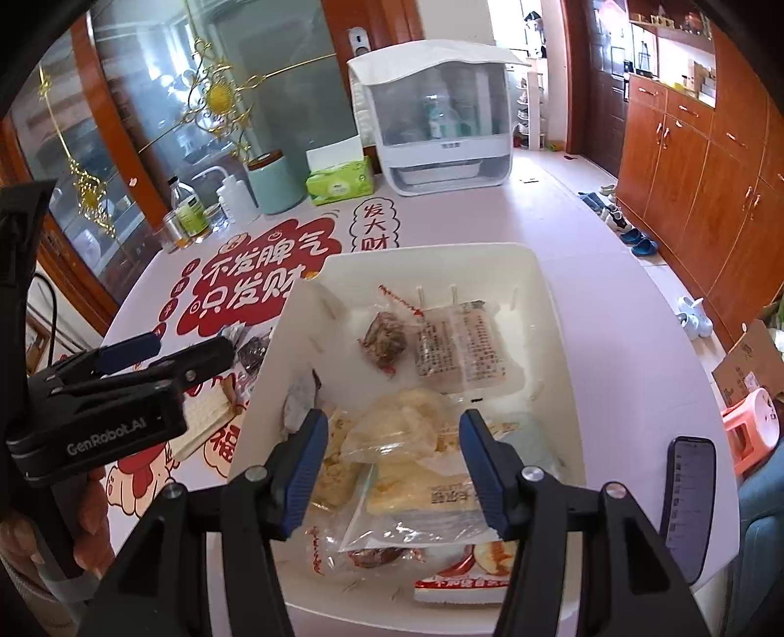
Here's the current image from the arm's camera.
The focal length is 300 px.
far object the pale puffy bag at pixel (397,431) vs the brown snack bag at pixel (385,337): brown snack bag
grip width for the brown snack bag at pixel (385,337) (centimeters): 4
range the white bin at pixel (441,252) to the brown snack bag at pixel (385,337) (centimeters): 10
